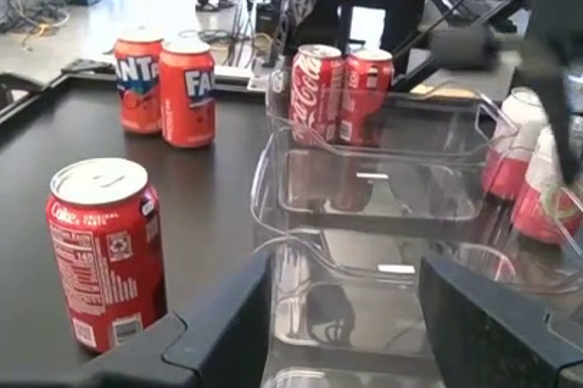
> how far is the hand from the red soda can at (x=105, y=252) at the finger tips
About 21.2 centimetres.
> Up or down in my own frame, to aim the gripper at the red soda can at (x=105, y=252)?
Down.
